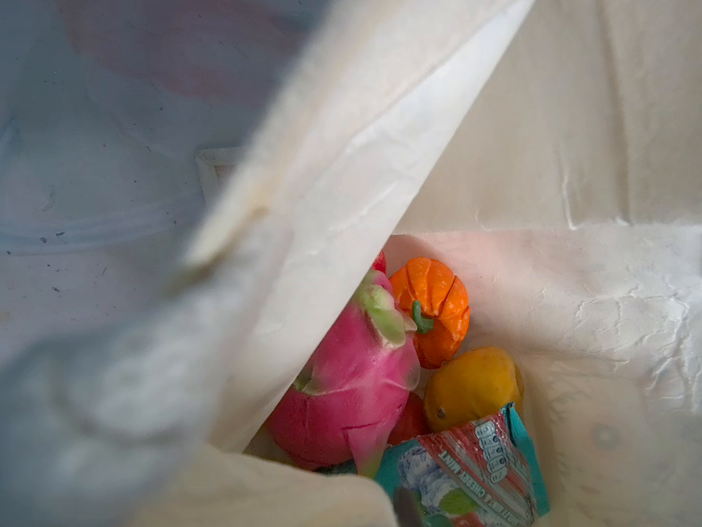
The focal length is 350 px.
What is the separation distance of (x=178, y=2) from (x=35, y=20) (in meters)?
0.081

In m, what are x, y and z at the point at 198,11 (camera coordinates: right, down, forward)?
(-0.104, -0.162, 0.276)

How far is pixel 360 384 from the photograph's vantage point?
172mm

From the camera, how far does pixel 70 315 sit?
24.4 cm

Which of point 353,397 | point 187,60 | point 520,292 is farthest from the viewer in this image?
point 187,60

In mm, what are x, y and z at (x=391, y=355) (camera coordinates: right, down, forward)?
(22, 46, 178)

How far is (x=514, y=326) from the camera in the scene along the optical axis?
0.249 m

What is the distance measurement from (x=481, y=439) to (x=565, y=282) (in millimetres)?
114

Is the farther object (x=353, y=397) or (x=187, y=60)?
(x=187, y=60)

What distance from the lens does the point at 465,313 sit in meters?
0.225

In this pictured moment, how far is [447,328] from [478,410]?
51 mm

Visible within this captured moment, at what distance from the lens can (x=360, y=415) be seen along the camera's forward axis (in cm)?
17.5

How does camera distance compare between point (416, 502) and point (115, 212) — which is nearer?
point (416, 502)

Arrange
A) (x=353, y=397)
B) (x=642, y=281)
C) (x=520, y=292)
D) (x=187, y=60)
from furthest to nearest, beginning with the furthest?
(x=187, y=60)
(x=520, y=292)
(x=642, y=281)
(x=353, y=397)

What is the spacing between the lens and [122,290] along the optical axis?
25.3cm

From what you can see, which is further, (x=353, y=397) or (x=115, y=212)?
(x=115, y=212)

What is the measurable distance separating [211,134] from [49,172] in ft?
0.317

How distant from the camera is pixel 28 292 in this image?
238 millimetres

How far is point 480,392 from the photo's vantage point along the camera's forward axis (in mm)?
205

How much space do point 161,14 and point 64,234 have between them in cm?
15.1

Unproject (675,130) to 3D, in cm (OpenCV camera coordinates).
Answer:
(6.9, -2.6, 7.0)

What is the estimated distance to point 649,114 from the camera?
72mm

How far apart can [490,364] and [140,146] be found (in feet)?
0.883
